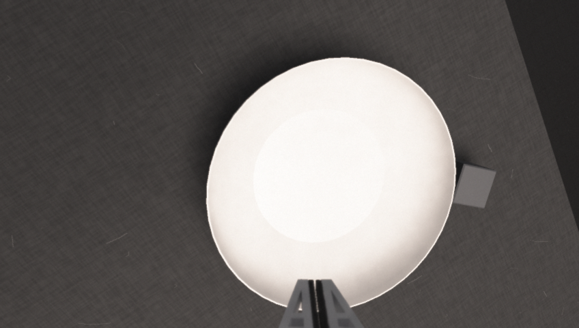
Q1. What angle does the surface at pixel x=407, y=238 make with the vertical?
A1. approx. 37 degrees

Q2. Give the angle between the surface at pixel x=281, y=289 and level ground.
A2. approx. 64 degrees

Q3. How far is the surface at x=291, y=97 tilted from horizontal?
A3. approx. 34 degrees

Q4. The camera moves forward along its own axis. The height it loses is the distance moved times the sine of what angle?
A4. approx. 71 degrees

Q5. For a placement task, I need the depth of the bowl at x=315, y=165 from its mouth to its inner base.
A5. approx. 0.047 meters

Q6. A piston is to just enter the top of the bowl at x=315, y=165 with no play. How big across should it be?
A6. approx. 0.203 meters

